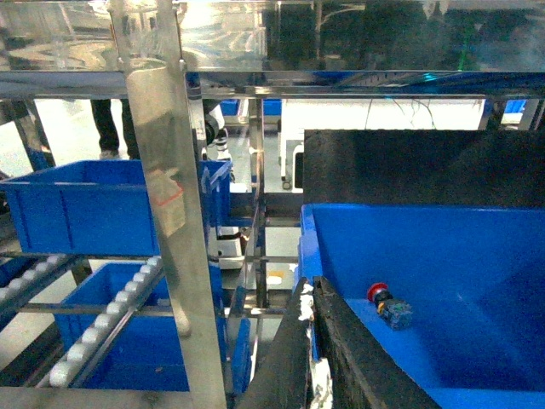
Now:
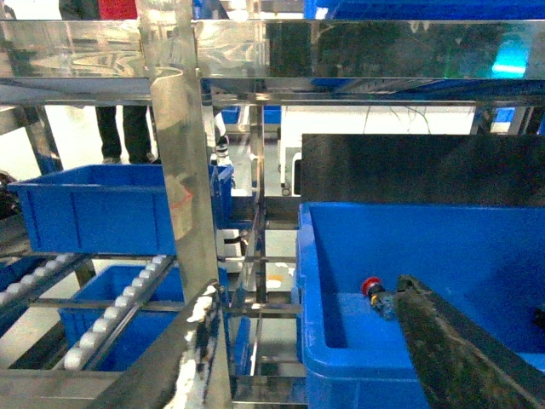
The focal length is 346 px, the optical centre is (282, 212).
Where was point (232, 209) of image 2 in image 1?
[230, 205]
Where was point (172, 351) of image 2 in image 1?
on the gripper
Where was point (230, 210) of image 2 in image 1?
[228, 206]
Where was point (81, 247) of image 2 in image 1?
[73, 248]
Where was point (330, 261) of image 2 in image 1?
[334, 265]
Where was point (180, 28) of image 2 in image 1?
[162, 12]
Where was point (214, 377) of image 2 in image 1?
[209, 399]
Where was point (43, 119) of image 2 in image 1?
[33, 113]
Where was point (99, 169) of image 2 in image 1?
[93, 165]
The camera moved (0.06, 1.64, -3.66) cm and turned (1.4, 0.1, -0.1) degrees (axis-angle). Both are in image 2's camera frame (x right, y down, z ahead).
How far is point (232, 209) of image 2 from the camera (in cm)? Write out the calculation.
Same point in image 1: (230, 205)
Lens distortion: small
With the camera's turn undone = (230, 205) rotated by (-1.4, -0.1, 0.1) degrees = (229, 213)
Shift in y = 213 - 209 = 4 px, too small to triangulate
Depth by eye ≈ 106.7 cm
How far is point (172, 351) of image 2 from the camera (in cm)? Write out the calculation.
Same point in image 1: it moves with the camera, so can't triangulate
Depth by eye ≈ 7.0 cm
